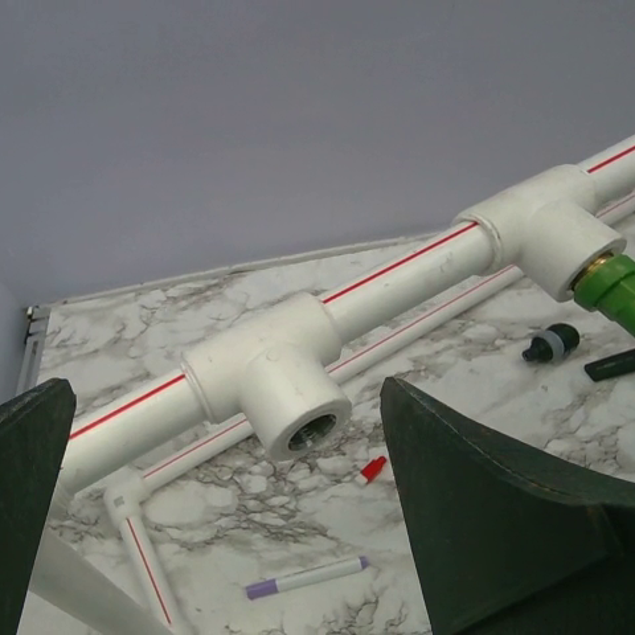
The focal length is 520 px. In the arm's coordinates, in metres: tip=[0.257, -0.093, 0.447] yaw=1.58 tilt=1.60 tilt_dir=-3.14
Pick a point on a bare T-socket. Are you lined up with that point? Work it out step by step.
Bare T-socket: pixel (279, 389)
Spot straight below the gripper: below the picture
Gap right in the picture ≈ 0.013 m
Gap up in the picture ≈ 0.024 m
Picture right, in the arm's axes = (cos(yaw), sin(yaw)) = (cos(1.58), sin(1.58)) = (-0.009, 1.000)
Picture up, in the arm's axes = (-sin(yaw), cos(yaw)) = (-1.000, -0.009)
Move = gap right × picture right + gap up × picture up = 0.013 × (-0.009, 1.000) + 0.024 × (-1.000, -0.009) = (-0.024, 0.013) m
Goal = tip + move = (0.257, -0.093) + (-0.024, 0.013) = (0.233, -0.080) m
Distance to move = √((-0.024)² + 0.013²) = 0.027 m
Lined up (within 0.02 m)? 0.027 ≥ 0.02, so no
